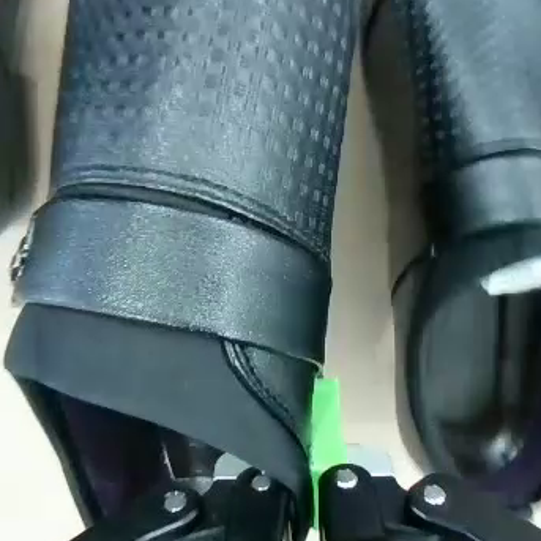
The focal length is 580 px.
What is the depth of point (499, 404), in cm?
23.7
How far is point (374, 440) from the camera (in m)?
0.293
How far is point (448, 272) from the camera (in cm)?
16.8
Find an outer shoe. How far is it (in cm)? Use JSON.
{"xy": [175, 278], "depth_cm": 9.7}
